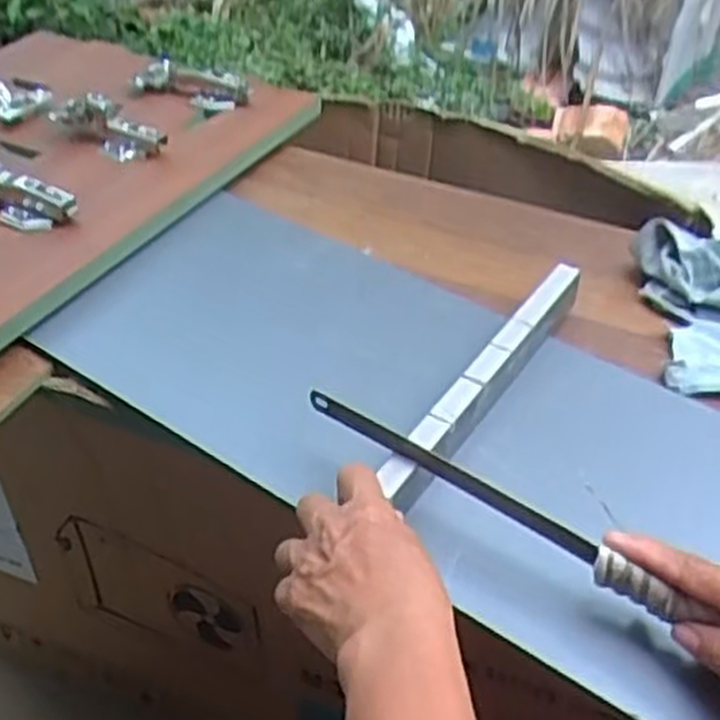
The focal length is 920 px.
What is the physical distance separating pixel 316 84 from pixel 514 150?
109.2 cm

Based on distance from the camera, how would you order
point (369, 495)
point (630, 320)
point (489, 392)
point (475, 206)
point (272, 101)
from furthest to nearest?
point (272, 101) → point (475, 206) → point (630, 320) → point (489, 392) → point (369, 495)

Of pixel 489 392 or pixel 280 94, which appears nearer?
pixel 489 392

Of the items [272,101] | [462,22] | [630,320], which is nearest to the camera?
[630,320]

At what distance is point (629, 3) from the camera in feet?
7.960

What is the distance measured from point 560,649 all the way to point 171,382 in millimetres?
355

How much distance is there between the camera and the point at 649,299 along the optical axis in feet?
2.317

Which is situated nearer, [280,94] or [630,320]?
[630,320]

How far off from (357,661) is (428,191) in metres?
0.537

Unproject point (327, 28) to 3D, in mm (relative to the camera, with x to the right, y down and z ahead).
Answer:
(-77, -771, 2167)

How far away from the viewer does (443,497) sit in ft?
1.675

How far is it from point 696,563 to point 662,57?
92.57 inches

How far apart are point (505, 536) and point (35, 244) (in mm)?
426

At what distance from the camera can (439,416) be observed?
54.2 cm

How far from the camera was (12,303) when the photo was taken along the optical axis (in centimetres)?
65.3

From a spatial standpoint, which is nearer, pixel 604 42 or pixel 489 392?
pixel 489 392

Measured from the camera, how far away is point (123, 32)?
2.309 metres

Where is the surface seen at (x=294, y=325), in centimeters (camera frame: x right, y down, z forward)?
(-5.1, -2.7, 70.5)

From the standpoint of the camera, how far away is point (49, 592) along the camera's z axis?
3.131 feet

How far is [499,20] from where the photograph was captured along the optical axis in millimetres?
2356

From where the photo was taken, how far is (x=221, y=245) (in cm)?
72.0

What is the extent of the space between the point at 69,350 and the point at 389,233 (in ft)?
0.939

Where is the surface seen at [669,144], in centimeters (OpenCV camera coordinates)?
(75.1, -52.2, 228.6)
